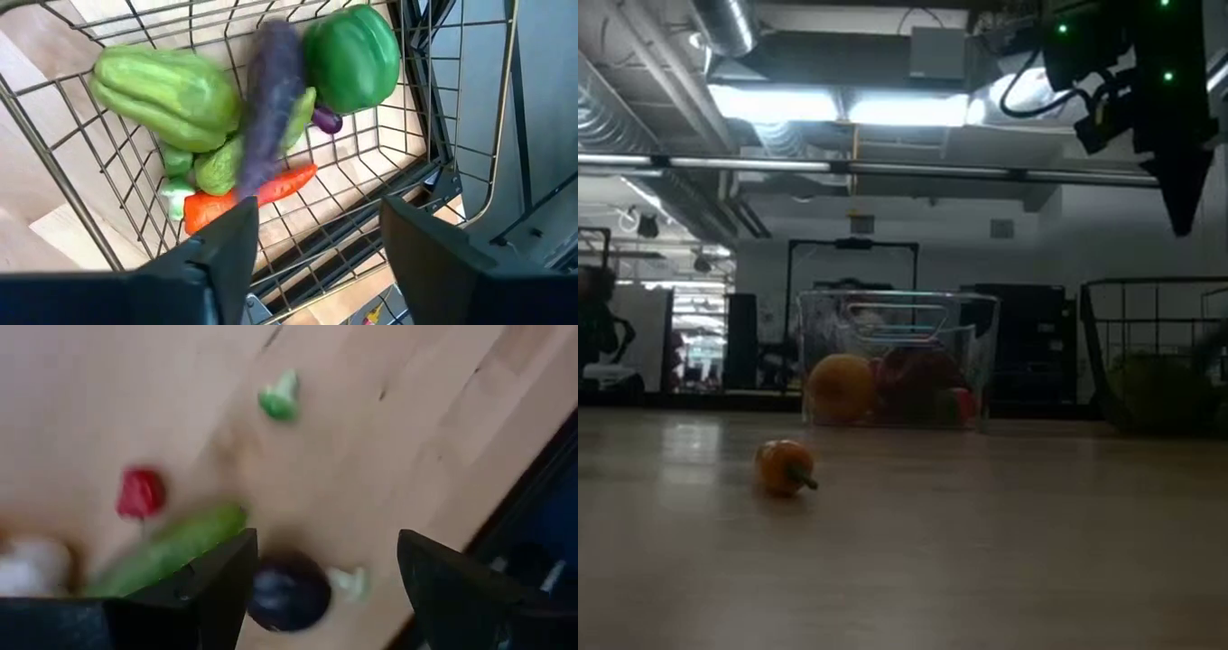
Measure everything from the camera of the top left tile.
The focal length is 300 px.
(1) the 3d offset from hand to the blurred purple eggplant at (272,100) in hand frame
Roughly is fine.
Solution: 2 centimeters left, then 2 centimeters up, then 13 centimeters forward
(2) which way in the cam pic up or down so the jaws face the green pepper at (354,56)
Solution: up
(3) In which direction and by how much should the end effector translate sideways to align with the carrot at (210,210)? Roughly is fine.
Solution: 8 centimeters left
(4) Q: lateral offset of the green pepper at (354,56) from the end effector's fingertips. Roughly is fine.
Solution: 4 centimeters right
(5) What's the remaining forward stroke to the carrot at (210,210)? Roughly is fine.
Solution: 13 centimeters
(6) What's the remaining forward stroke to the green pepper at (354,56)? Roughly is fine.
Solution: 14 centimeters
